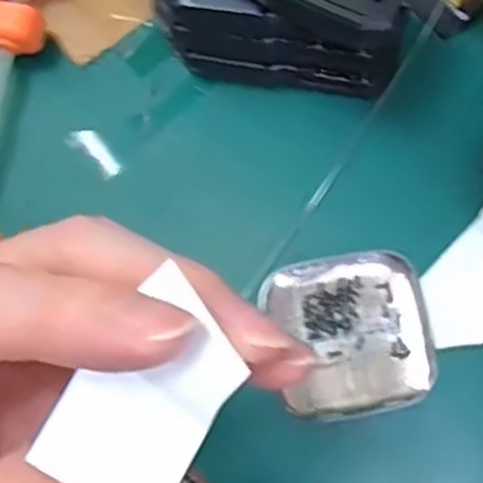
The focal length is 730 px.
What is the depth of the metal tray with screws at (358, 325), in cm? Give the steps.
Endpoints: (329, 256), (365, 416)
Real span ≈ 7.4 cm
Span in pixels = √((365 - 329)² + (416 - 256)²) = 164 px
Distance from the camera = focal length · real span / span in pixels = 730 · 7.4 / 164 = 32.9 cm
